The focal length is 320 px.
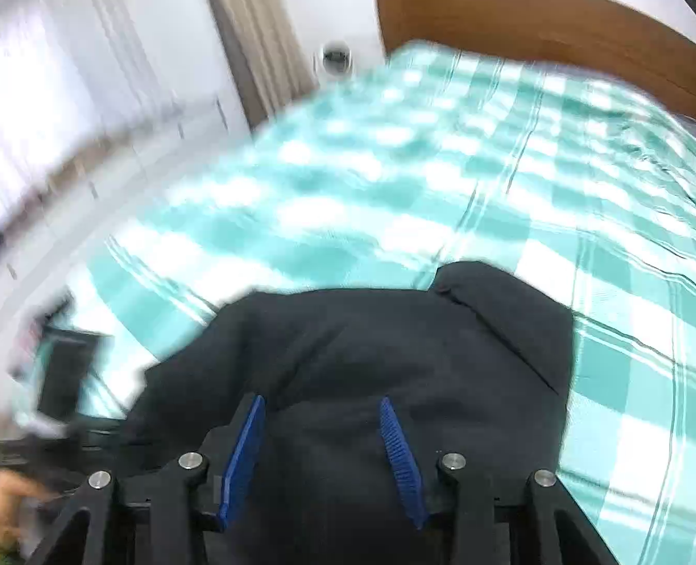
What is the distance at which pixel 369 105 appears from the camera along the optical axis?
35.64 inches

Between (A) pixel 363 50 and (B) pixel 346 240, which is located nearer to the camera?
(B) pixel 346 240

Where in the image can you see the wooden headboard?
(560, 24)

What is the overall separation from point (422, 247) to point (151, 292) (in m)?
0.406

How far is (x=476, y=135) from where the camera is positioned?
687 millimetres

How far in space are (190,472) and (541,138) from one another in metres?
0.943

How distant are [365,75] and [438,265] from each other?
112.3 cm

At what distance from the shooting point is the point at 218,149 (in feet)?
6.100

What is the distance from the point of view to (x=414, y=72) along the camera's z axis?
1.045m

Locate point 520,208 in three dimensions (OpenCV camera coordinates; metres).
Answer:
(0.284, -0.126, 0.465)

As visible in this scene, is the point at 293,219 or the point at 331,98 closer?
the point at 293,219

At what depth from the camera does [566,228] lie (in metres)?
0.421

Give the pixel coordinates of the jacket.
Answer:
(378, 360)

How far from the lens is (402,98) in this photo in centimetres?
92.9

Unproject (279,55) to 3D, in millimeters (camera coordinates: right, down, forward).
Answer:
(-410, -1558, 1749)

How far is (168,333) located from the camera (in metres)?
0.368

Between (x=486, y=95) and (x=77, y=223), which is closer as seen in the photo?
(x=486, y=95)

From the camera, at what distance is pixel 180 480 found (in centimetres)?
5.5

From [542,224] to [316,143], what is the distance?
0.542 metres
